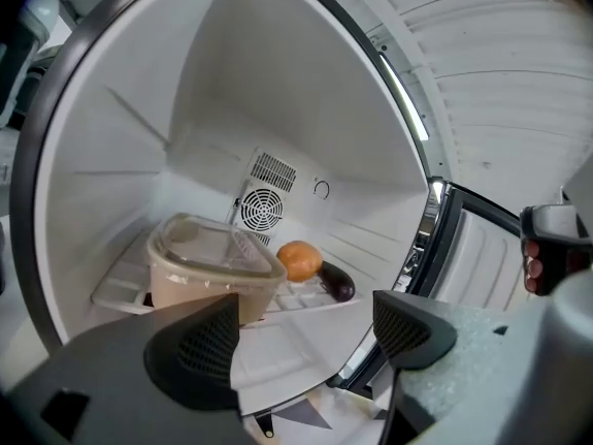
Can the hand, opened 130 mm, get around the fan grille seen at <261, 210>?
yes
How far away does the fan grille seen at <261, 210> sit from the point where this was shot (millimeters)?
about 275 mm
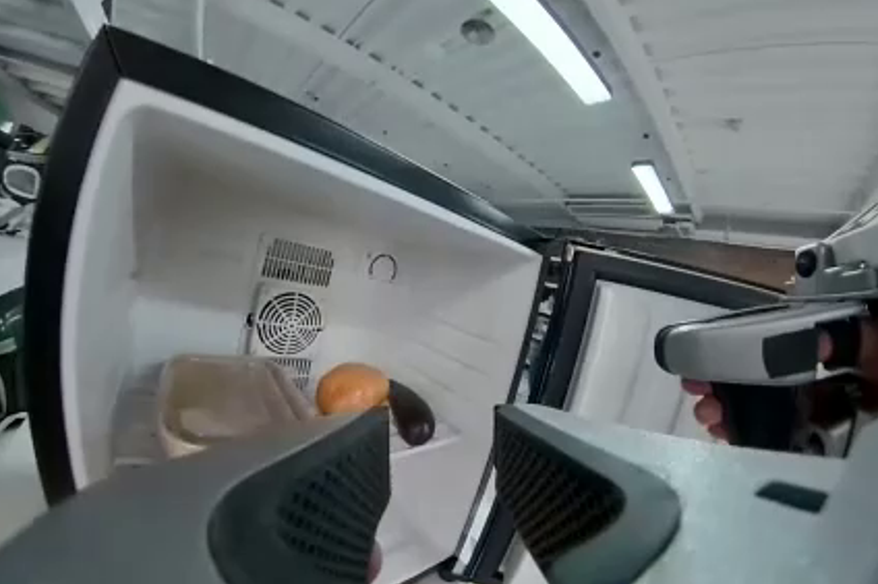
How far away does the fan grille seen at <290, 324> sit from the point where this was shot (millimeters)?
about 359 mm
